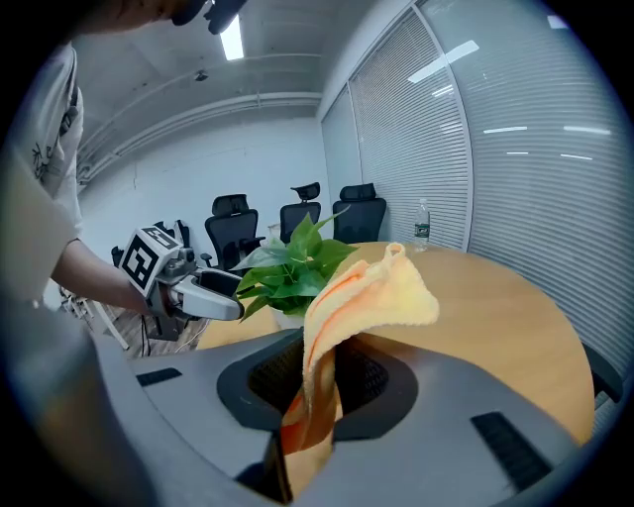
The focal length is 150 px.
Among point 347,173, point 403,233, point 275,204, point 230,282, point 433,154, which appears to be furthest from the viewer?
point 275,204

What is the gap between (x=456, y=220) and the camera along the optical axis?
0.682m

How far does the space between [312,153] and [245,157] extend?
1.243 m

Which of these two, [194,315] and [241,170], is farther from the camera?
[241,170]

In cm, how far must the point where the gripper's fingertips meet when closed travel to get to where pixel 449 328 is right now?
31.2

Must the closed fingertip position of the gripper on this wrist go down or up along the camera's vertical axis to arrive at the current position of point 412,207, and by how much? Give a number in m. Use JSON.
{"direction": "up", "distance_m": 0.399}

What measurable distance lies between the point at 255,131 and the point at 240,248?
2.369 metres

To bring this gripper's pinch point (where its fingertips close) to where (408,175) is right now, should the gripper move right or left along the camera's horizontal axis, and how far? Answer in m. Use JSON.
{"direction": "right", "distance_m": 0.671}

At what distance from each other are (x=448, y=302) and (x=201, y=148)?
3.704m

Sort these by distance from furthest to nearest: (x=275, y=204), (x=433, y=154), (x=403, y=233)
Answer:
(x=275, y=204), (x=403, y=233), (x=433, y=154)

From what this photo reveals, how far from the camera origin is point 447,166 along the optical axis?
25.35 inches

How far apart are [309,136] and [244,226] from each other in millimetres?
2276

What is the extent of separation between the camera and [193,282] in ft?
0.559

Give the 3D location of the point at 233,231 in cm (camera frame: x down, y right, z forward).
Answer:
(-21.0, -81.5, 128.6)

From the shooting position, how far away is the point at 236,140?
2143mm

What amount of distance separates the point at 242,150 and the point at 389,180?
2.604 meters

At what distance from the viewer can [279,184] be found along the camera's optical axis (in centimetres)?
254.2

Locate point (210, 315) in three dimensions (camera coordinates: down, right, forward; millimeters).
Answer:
(75, -133, 151)

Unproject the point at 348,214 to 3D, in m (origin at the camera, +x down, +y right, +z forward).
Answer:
(-0.392, 0.282, 1.456)

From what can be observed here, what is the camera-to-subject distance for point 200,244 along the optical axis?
244.2 cm

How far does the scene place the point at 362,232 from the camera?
137.5 centimetres

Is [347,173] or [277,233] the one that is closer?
[347,173]

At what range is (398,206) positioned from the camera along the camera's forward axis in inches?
44.77

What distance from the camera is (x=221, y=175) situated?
2.255 meters

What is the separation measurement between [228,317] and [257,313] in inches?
9.00

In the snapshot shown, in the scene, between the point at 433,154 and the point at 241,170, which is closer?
the point at 433,154

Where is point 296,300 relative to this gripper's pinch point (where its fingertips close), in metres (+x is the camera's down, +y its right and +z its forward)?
(0.014, -0.026, 0.098)
